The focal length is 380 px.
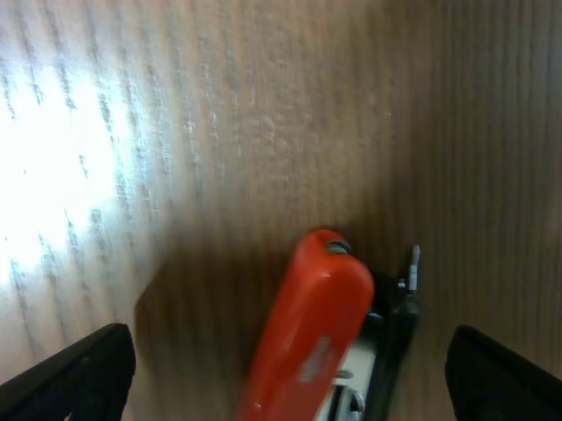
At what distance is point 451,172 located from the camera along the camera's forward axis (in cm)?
10.2

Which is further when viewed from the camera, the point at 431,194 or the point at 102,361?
the point at 431,194

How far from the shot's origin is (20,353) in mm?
102

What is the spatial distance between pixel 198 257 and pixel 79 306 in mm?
34

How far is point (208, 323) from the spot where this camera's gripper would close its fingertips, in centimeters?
2.3

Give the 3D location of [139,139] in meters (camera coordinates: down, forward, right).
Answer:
(-0.017, 0.092, -0.034)

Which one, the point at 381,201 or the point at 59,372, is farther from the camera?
the point at 381,201

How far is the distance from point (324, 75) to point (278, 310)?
0.196ft

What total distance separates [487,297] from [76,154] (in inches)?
4.73

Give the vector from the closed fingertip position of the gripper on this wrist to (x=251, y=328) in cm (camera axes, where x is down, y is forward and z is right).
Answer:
(-0.1, 1.2, -0.9)

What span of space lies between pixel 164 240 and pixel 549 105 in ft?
0.356

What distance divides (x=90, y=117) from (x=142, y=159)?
0.015m

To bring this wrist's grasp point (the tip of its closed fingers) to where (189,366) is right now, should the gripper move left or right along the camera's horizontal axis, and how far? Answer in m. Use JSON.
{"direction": "left", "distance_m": 0.027}

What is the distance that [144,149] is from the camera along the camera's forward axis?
9.2cm

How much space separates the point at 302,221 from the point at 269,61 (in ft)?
0.134

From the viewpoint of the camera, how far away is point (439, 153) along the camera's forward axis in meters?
0.100

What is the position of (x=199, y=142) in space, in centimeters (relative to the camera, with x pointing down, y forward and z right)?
(-1.7, 9.3, -2.0)

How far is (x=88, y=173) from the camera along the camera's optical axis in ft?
0.302

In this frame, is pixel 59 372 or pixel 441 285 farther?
pixel 441 285

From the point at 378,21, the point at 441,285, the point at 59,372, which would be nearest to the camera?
the point at 59,372

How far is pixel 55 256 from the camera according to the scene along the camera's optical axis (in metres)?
0.096

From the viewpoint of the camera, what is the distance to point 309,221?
0.101 m

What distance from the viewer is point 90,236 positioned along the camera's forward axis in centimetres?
9.6

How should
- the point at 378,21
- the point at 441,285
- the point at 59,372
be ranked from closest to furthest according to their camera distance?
the point at 59,372 < the point at 378,21 < the point at 441,285

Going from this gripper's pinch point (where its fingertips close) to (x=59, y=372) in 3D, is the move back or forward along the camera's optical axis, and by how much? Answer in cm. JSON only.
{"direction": "back", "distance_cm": 2.7}

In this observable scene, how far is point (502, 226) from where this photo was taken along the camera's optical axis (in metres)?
0.108

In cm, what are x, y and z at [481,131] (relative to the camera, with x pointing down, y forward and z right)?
(-2.1, 10.0, 5.4)
